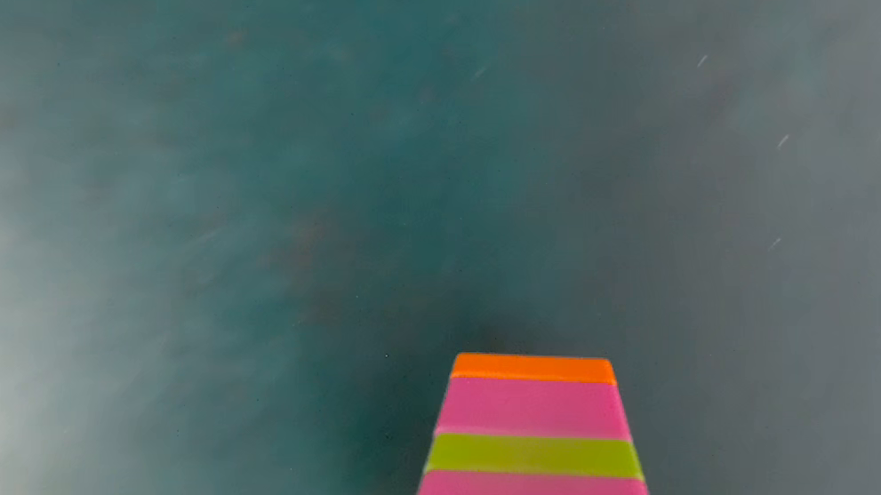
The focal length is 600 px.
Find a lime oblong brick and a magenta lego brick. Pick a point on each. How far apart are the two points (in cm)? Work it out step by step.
Lime oblong brick: at (613, 456), depth ~ 9.1 cm
Magenta lego brick: at (583, 411), depth ~ 10.2 cm
Offset in the image plane ~ 0.5 cm
Depth offset = 10.2 - 9.1 = 1.1 cm
Straight-line distance = sqrt(offset in the image plane**2 + depth offset**2) = sqrt(0.5**2 + 1.1**2) = 1.2 cm
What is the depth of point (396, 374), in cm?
13.8
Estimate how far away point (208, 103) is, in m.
0.11
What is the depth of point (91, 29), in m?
0.10
